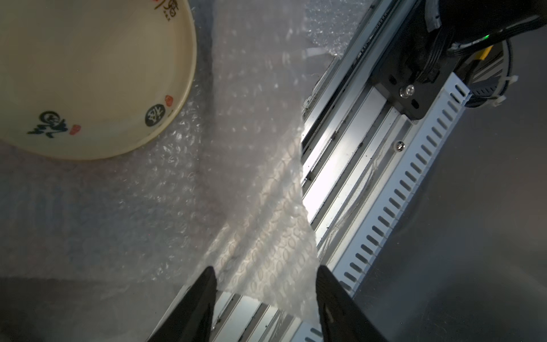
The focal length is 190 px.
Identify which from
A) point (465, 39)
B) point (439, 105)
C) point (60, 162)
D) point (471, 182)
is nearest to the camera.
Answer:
point (60, 162)

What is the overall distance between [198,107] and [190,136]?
0.077ft

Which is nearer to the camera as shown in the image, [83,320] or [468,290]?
[83,320]

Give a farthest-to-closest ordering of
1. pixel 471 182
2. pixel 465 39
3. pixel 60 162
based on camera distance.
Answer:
pixel 471 182 > pixel 465 39 > pixel 60 162

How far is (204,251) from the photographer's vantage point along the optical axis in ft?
0.550

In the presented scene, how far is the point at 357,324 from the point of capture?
62 mm

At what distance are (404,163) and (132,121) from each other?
258 millimetres

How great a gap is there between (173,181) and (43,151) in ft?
0.259

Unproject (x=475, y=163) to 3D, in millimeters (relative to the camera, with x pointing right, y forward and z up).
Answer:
(245, 225, 5)

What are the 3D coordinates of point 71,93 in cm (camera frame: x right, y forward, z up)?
(-14.1, 13.7, 5.0)

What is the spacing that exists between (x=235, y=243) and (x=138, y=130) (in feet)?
0.378

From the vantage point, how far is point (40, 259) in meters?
0.142

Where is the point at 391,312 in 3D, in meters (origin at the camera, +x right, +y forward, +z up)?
(0.141, 0.216, -0.153)

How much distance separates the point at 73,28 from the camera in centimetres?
13.4

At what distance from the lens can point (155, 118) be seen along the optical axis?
143 mm

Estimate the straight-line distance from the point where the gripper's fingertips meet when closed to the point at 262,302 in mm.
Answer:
113

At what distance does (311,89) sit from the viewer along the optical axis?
176mm

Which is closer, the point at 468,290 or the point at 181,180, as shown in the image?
the point at 181,180

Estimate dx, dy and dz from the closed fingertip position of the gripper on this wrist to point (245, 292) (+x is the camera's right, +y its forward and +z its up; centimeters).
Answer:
(-2.0, 7.4, -5.2)

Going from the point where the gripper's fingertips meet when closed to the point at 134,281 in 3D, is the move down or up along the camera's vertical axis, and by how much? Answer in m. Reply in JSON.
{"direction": "down", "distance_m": 0.037}

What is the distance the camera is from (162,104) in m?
0.146

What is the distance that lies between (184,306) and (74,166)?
144 millimetres

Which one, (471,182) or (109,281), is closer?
(109,281)

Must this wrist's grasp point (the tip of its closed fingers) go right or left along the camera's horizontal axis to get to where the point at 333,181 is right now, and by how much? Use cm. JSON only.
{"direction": "right", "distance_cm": 6.6}

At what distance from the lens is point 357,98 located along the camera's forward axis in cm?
18.8

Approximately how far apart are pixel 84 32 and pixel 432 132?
322 millimetres

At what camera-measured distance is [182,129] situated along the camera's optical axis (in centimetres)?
15.5
